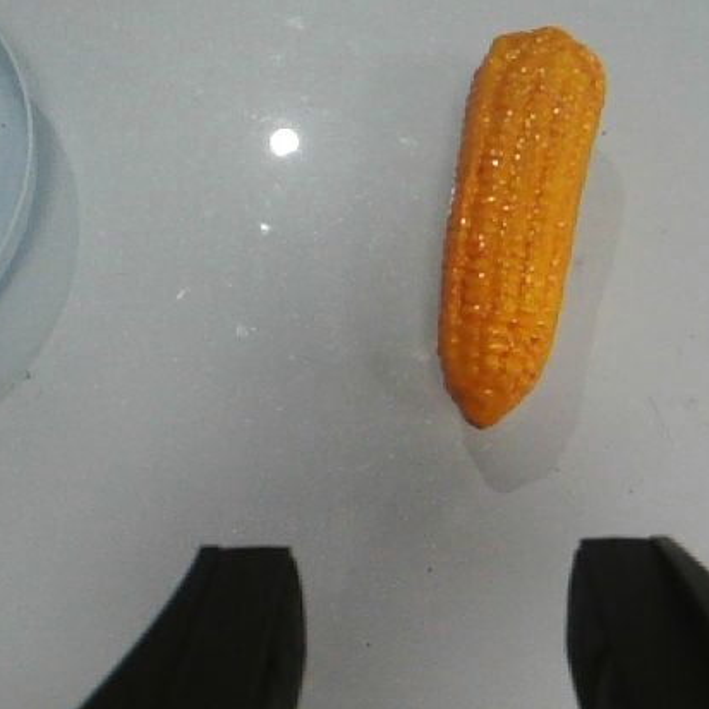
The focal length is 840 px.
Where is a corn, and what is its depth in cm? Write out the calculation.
Position in the image: (539, 83)
Edges: (469, 421), (551, 28)
Size in pixels = sqrt((551 - 469)**2 + (421 - 28)**2) = 401 px
Real size ~ 13.4 cm
Distance from the camera = focal length * real size / size in pixels = 840 * 13.4 / 401 = 28.1 cm
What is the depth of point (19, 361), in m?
0.31
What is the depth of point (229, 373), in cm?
30.1
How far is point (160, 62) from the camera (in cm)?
33.8
